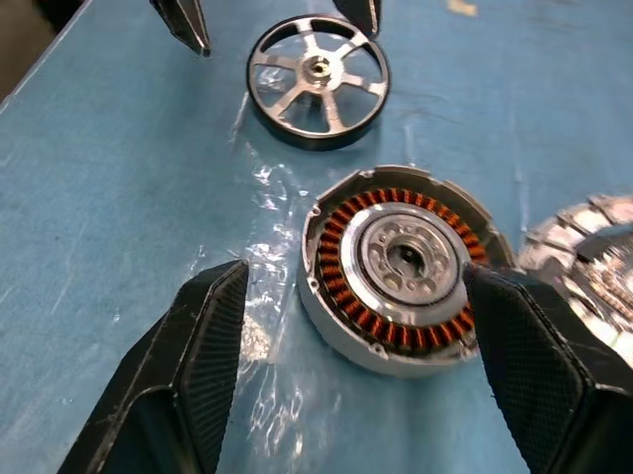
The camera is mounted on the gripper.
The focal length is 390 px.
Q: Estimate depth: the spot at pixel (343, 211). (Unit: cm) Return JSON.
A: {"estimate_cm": 17.1}
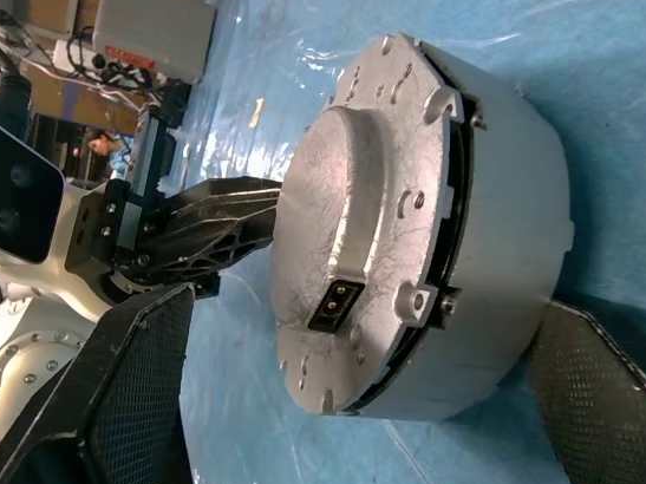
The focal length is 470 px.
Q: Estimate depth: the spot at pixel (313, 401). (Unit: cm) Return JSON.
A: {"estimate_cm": 10.5}
